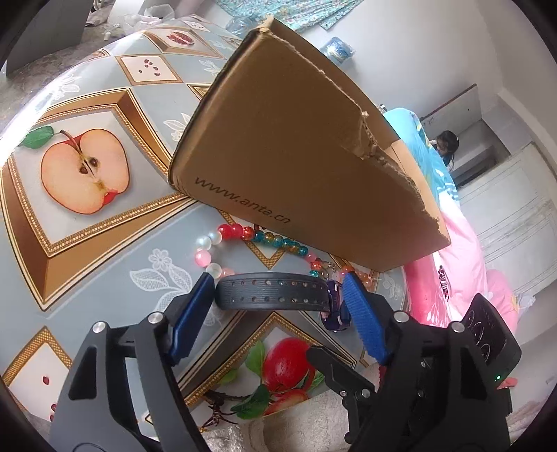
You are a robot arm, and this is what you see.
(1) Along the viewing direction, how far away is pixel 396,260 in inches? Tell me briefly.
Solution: Roughly 9.6 inches.
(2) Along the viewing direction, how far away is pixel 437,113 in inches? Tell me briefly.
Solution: Roughly 71.1 inches.
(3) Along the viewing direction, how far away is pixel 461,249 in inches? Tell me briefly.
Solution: Roughly 19.3 inches.
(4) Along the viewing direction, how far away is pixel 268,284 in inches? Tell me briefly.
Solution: Roughly 4.1 inches.
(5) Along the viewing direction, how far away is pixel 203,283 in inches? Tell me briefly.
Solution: Roughly 4.0 inches.
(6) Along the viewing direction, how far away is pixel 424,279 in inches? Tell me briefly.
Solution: Roughly 14.5 inches.
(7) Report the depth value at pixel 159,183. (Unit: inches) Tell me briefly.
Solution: Looks like 5.0 inches.
